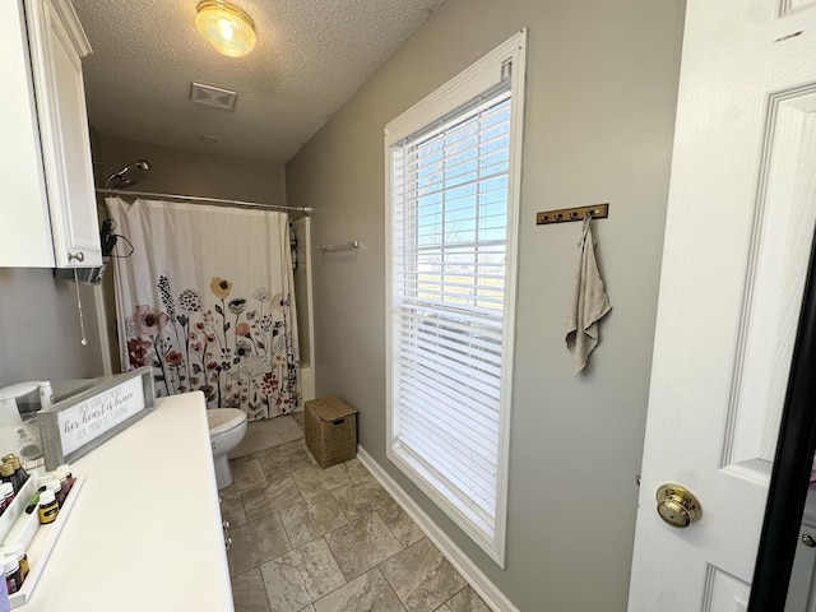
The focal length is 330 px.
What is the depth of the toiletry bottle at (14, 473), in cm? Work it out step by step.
Endpoints: (0, 459), (25, 482)
Actual size ≈ 8.3 cm
Size in the image = √((25 − 0)² + (482 − 459)²) = 34 px
Depth = focal length × actual size ÷ size in the image = 330 × 8.3 ÷ 34 = 80.6 cm
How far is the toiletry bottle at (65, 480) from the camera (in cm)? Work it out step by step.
Endpoints: (58, 467), (68, 494)
Actual size ≈ 7.4 cm
Size in the image = √((68 − 58)² + (494 − 467)²) = 29 px
Depth = focal length × actual size ÷ size in the image = 330 × 7.4 ÷ 29 = 84.2 cm
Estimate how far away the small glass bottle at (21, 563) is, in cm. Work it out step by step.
Endpoints: (17, 543), (20, 585)
Actual size ≈ 7.5 cm
Size in the image = √((20 − 17)² + (585 − 543)²) = 42 px
Depth = focal length × actual size ÷ size in the image = 330 × 7.5 ÷ 42 = 58.9 cm
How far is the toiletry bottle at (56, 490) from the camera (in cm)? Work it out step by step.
Endpoints: (47, 483), (62, 505)
Actual size ≈ 6.5 cm
Size in the image = √((62 − 47)² + (505 − 483)²) = 27 px
Depth = focal length × actual size ÷ size in the image = 330 × 6.5 ÷ 27 = 79.4 cm
